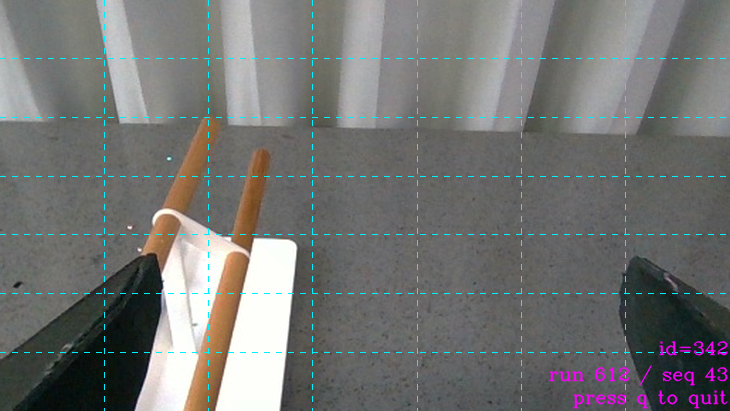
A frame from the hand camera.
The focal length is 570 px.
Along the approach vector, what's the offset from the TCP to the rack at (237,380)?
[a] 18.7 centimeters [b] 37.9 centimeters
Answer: [a]
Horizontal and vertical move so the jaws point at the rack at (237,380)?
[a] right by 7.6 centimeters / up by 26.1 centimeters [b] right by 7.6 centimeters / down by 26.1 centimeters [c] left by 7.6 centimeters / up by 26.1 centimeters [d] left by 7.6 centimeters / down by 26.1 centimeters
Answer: [d]
